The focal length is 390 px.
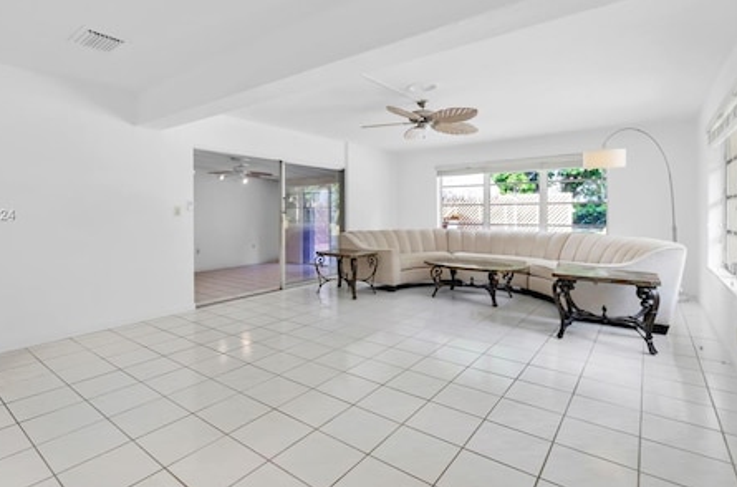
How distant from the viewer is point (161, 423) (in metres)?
2.21

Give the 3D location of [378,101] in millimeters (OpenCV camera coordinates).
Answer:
(88, -1739, 4649)

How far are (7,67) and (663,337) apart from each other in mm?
6553

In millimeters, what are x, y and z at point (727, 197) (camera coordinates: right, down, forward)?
(3351, -459, 4010)

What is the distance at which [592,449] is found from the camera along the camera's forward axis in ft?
7.14

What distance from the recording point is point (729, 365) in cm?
337

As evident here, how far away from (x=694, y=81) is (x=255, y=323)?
5299mm

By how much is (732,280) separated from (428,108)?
334 cm

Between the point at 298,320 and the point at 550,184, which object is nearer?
the point at 298,320

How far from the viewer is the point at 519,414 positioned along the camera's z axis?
2488 mm

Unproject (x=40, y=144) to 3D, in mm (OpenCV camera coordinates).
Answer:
(-3071, -923, 3288)

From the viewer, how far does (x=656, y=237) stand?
641cm

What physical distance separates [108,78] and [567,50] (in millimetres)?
4181

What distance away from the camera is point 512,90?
4.32 meters

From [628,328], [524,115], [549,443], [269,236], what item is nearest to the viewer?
[549,443]

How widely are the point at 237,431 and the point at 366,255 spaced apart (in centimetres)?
413

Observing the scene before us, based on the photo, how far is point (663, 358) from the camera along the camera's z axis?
3534 millimetres

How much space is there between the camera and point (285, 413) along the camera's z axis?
2378 mm

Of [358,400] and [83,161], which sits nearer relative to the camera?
[358,400]

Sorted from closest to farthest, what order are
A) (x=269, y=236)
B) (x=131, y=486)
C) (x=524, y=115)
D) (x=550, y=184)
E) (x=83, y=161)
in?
(x=131, y=486) < (x=83, y=161) < (x=524, y=115) < (x=550, y=184) < (x=269, y=236)

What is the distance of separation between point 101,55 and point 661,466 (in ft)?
14.9

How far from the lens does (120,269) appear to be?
13.1 ft

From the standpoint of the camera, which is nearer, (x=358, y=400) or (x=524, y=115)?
(x=358, y=400)
